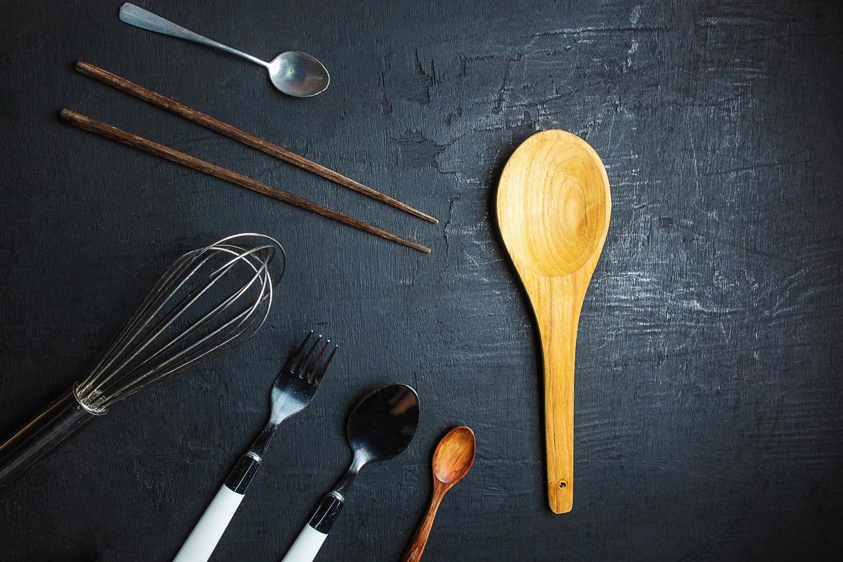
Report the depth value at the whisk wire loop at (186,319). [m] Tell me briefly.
I'd say 0.434 metres.
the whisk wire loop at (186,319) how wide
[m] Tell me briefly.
The whisk wire loop at (186,319): about 0.053 metres.
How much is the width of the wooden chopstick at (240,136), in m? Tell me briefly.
Just about 0.006 metres.
